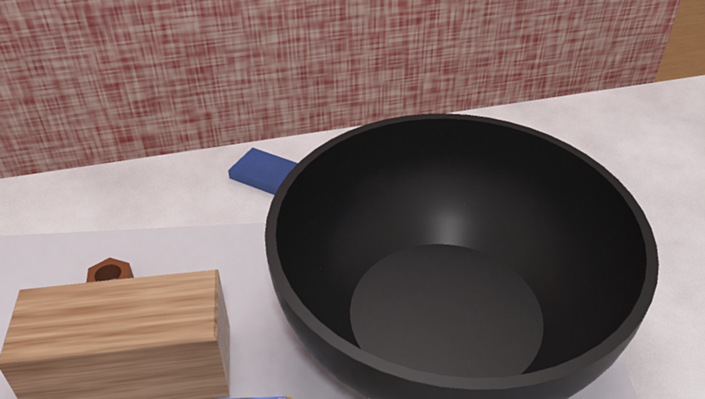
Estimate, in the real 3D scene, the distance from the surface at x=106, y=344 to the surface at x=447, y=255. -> About 0.163 m
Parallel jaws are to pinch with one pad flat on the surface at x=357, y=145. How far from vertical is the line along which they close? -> About 87 deg
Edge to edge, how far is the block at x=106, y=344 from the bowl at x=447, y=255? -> About 0.023 m
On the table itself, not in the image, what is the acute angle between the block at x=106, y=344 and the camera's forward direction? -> About 83 deg
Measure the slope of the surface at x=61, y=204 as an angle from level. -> About 0 deg
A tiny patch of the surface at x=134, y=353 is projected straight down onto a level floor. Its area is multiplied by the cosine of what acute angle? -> About 89 deg
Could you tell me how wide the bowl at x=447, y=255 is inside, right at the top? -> About 0.145 m
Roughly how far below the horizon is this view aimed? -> About 42 deg
